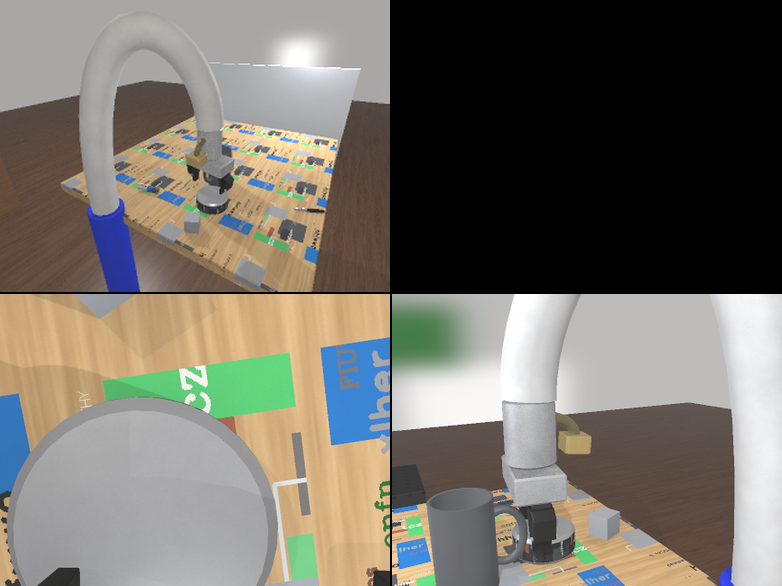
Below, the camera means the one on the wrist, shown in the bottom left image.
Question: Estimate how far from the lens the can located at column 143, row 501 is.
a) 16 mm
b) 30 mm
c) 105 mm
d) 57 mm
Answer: c

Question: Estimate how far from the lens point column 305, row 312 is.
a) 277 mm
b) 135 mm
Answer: b

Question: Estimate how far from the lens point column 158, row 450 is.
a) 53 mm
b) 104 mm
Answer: b

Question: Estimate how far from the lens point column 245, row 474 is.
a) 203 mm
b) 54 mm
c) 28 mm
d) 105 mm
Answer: d

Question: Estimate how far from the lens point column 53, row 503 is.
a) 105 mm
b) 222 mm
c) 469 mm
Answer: a

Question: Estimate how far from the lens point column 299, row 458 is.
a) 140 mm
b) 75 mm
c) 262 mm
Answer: a

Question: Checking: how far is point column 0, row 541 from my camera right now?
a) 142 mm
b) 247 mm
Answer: a

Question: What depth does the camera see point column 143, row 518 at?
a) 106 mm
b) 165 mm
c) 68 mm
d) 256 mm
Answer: a

